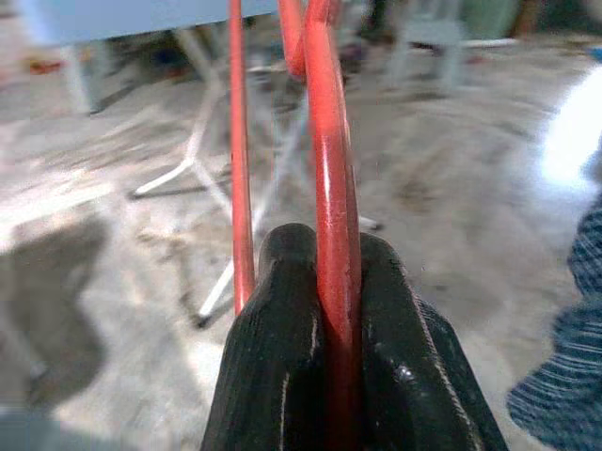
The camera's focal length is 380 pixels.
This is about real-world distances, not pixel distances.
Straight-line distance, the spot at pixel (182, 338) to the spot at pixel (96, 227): 48.4 cm.
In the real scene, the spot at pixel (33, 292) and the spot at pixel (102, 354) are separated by 27.7 cm, point to point.
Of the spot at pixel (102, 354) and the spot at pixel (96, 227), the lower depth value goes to the spot at pixel (102, 354).
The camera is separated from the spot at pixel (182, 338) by 88.8 cm.
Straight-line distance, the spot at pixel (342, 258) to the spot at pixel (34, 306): 110.4 cm.
